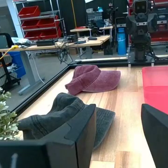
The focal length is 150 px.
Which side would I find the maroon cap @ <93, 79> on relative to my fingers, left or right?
left

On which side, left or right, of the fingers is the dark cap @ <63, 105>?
left

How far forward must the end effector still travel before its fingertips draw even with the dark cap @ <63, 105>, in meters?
0.232

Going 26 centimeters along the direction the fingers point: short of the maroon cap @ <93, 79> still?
Yes

